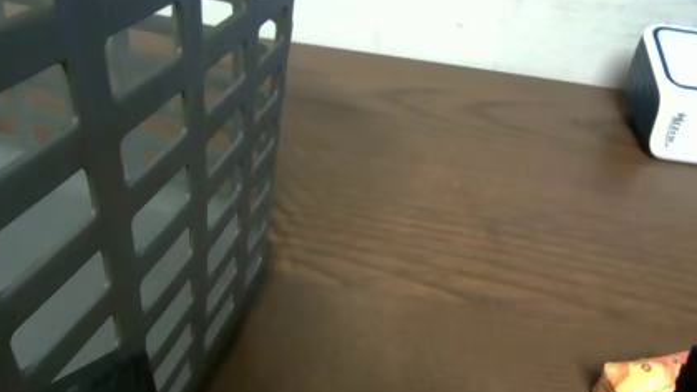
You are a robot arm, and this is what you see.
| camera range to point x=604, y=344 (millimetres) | 296 |
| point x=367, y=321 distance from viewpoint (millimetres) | 304 |
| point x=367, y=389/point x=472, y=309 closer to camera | point x=367, y=389 |
